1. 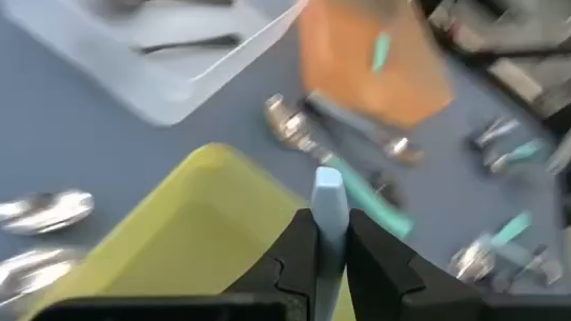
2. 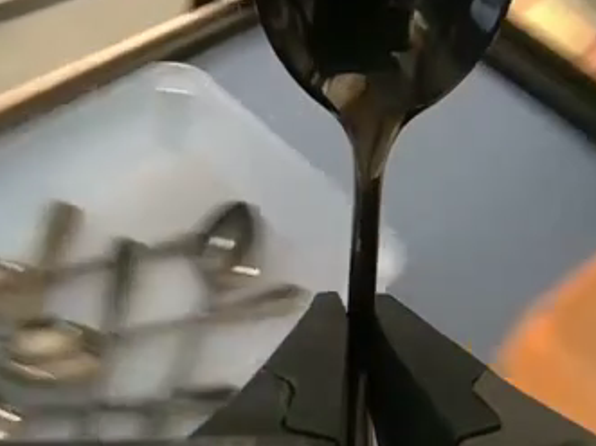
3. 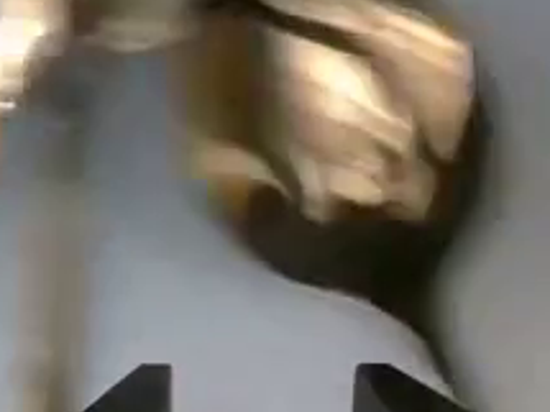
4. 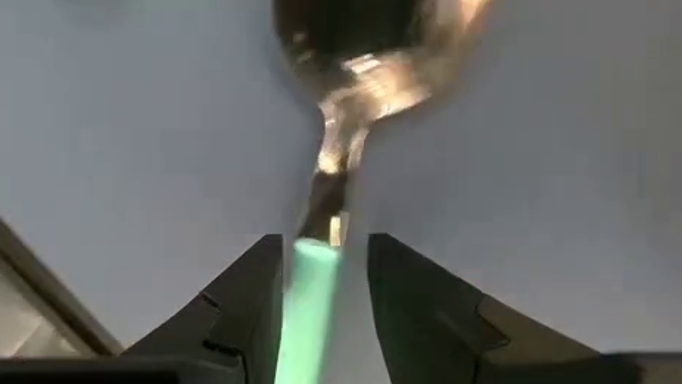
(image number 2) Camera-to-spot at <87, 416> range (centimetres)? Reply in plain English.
The camera is separated from the spot at <87, 416> by 29 cm.

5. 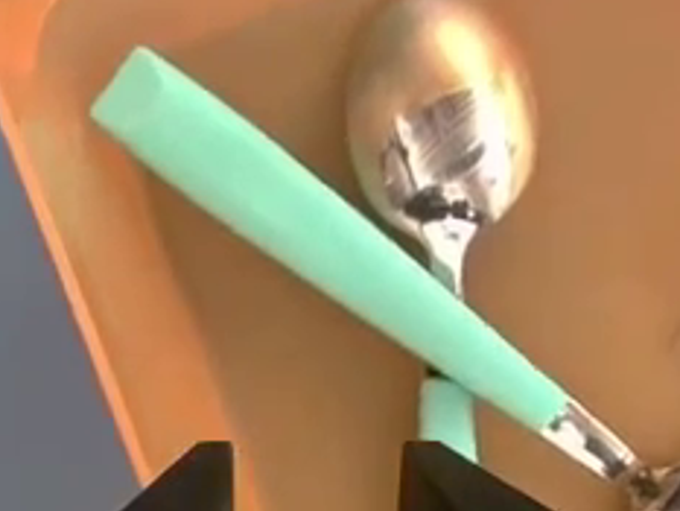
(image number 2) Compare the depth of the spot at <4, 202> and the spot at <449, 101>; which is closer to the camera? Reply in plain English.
Measured from the camera, the closer of the spot at <4, 202> and the spot at <449, 101> is the spot at <4, 202>.

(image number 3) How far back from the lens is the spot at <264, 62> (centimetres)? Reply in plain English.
The range from the camera to the spot at <264, 62> is 11 cm.

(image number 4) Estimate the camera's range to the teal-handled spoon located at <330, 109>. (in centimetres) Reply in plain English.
In camera coordinates, the teal-handled spoon located at <330, 109> has a depth of 10 cm.

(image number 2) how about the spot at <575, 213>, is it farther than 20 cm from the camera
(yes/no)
Yes.

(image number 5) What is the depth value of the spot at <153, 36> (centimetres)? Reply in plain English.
From the lens, the spot at <153, 36> is about 21 cm away.

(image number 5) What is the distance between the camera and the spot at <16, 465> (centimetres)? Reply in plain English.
The spot at <16, 465> appears at a camera distance of 21 cm.

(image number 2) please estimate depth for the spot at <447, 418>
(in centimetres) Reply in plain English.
The distance from the camera to the spot at <447, 418> is 6 cm.

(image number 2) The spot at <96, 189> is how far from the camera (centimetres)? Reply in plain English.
The depth at the spot at <96, 189> is 37 cm.

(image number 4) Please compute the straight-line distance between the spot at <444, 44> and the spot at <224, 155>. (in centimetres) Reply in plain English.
As the crow flies, the spot at <444, 44> to the spot at <224, 155> is 6 cm.

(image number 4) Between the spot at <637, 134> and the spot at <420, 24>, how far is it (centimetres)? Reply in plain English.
Measured point to point, the spot at <420, 24> and the spot at <637, 134> are 5 cm apart.

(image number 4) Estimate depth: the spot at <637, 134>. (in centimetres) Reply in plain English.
From where the picture was taken, the spot at <637, 134> is about 10 cm away.

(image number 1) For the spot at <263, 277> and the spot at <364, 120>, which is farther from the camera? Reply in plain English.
Of the two, the spot at <263, 277> and the spot at <364, 120>, the farther is the spot at <364, 120>.

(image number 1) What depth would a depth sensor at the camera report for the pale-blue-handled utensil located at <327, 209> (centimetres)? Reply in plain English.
Looking through the camera, the pale-blue-handled utensil located at <327, 209> is about 9 cm away.

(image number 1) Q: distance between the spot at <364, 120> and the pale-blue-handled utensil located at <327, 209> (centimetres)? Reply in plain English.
The 3D distance between the spot at <364, 120> and the pale-blue-handled utensil located at <327, 209> comes to 34 cm.

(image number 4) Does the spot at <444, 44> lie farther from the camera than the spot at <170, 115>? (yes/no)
No.

